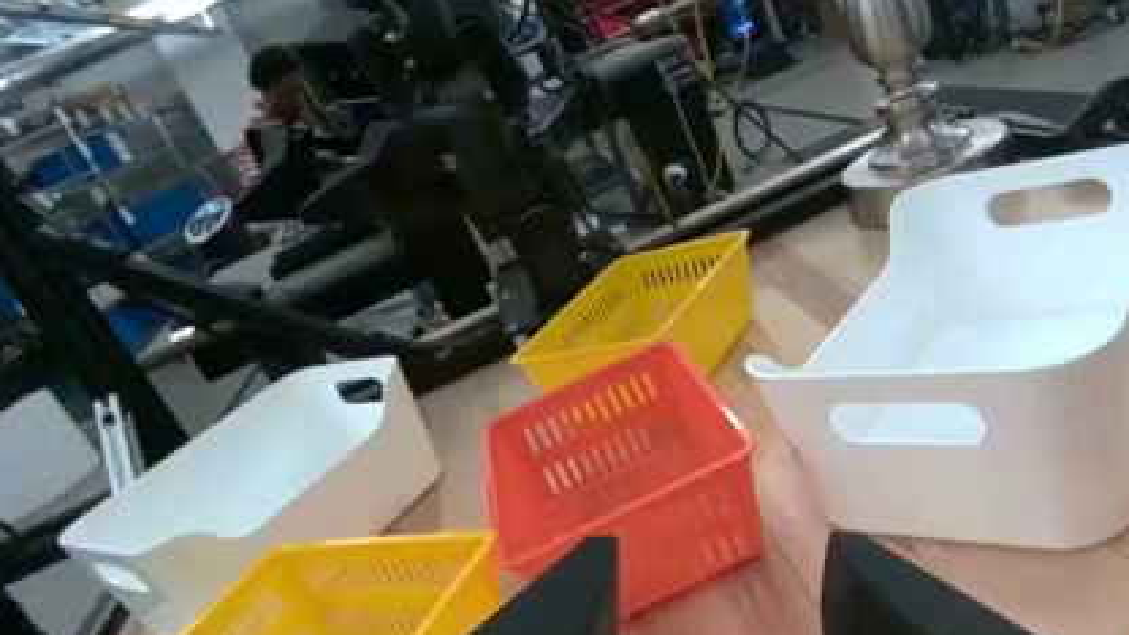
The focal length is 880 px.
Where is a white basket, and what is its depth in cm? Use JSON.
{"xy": [975, 405], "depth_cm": 29.8}
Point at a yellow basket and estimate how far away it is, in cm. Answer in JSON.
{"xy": [649, 297], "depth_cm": 65.6}
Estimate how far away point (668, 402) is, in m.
0.502
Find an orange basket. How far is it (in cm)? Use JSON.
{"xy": [620, 457], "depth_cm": 50.8}
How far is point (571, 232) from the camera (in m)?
0.717
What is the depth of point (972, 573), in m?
0.327
